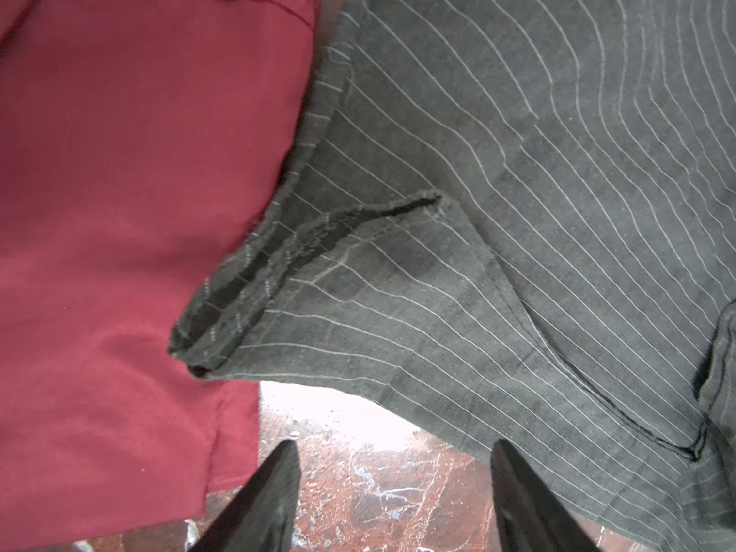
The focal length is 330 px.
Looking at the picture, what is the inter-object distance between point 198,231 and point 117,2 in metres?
0.067

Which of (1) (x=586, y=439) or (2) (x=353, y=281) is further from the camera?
(1) (x=586, y=439)

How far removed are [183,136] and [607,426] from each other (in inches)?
12.26

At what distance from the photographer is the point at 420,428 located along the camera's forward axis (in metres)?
0.198

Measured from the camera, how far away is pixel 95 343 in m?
0.123

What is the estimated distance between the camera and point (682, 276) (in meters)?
0.215

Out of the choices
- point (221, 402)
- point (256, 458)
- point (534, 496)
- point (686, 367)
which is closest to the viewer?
point (534, 496)

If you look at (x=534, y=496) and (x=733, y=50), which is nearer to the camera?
(x=534, y=496)

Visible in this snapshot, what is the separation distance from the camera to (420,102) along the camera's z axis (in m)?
0.132

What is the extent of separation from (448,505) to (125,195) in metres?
0.254

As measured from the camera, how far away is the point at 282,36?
103mm

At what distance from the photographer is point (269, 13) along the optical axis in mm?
102

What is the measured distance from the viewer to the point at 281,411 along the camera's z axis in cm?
18.1

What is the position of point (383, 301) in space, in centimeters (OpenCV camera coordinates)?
(0.7, 1.0, 13.5)

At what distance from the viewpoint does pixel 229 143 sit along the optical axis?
0.351 feet

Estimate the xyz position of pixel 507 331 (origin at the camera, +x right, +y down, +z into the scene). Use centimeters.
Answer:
(7.9, 2.9, 17.6)

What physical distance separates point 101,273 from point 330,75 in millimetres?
97

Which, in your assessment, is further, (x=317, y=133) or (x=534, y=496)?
(x=317, y=133)

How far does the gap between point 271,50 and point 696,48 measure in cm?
23.3

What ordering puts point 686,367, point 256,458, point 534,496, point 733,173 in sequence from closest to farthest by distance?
point 534,496, point 256,458, point 733,173, point 686,367

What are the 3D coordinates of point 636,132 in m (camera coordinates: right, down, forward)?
(0.156, -0.078, 0.174)

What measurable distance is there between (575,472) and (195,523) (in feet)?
0.862

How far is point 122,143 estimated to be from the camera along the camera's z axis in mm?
105
